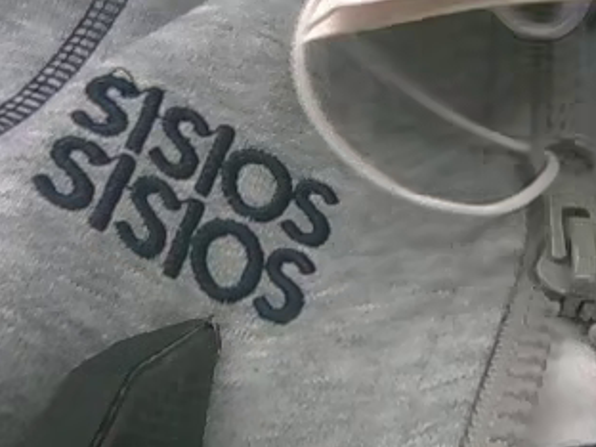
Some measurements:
**Someone told to hand over the left one of the logo and the zip slider, as seen in this photo, gives the logo. Was that wrong?**
no

**If the logo were moved halfway toward the zip slider, would it then be left of the zip slider in the camera's view?**
yes

